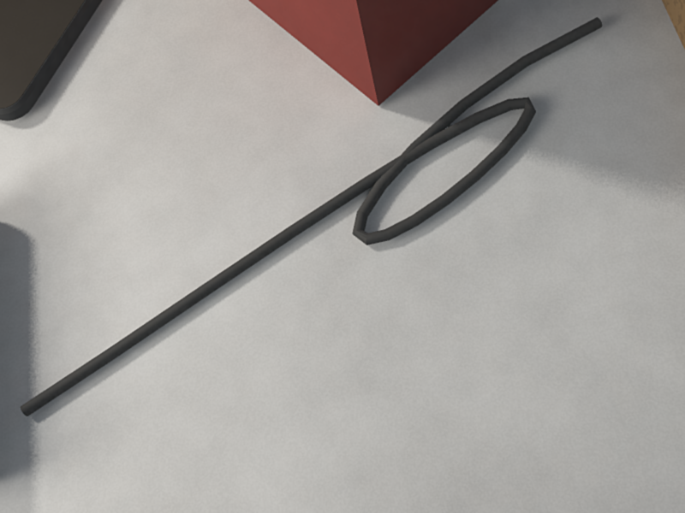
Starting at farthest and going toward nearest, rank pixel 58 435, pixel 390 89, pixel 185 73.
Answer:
pixel 185 73 > pixel 390 89 > pixel 58 435

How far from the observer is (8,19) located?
33.2cm

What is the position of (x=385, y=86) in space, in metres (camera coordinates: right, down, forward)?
(0.017, -0.065, 0.284)

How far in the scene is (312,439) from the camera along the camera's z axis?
245 millimetres

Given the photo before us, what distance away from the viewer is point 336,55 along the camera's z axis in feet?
0.94

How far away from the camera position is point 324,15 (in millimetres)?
267

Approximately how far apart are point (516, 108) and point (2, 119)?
21.5 cm

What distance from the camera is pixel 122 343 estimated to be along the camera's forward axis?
0.27 meters

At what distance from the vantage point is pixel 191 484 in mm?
246

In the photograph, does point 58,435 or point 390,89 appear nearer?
point 58,435

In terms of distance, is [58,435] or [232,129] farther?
[232,129]

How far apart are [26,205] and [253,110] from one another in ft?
0.33

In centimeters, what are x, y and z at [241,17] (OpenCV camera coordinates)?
(-4.4, -10.4, 32.1)

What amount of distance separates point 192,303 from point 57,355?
0.05 meters

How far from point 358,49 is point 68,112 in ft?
0.44

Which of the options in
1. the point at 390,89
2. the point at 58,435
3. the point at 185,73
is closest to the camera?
the point at 58,435

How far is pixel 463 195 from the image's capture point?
27.0cm

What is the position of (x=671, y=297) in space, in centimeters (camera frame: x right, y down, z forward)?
(10.8, 1.3, 24.4)

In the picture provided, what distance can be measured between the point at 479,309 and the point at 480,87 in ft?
0.29

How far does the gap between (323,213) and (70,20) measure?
15.2 centimetres

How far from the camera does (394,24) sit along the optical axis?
0.26m

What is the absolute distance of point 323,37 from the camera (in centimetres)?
28.3

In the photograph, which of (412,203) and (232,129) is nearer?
(412,203)
